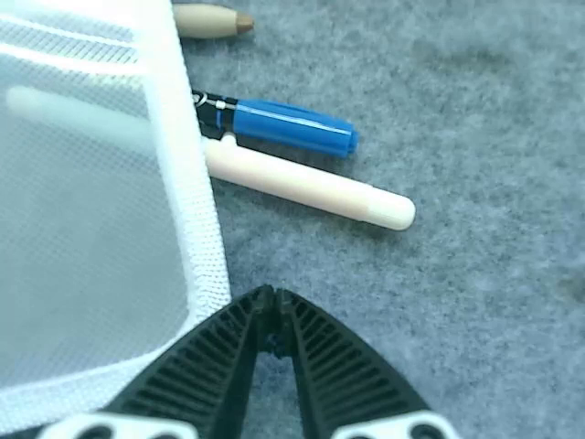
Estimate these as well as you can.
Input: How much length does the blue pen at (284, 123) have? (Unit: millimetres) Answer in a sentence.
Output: At its longest, the blue pen at (284, 123) measures roughly 53 mm.
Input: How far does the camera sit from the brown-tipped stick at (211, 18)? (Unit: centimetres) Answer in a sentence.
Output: In camera coordinates, the brown-tipped stick at (211, 18) has a depth of 14.1 cm.
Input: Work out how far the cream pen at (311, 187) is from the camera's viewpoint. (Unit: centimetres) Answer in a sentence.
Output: Measured from the camera, the cream pen at (311, 187) is 13.1 cm away.
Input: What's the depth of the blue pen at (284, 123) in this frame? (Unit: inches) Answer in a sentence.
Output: The distance from the camera to the blue pen at (284, 123) is 5.2 in.
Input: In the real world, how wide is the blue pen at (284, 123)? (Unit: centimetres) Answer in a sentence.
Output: The blue pen at (284, 123) is approximately 1.3 cm in width.
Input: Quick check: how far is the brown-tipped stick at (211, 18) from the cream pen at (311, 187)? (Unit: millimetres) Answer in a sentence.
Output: In the real scene, the brown-tipped stick at (211, 18) and the cream pen at (311, 187) are separated by 68 mm, point to point.
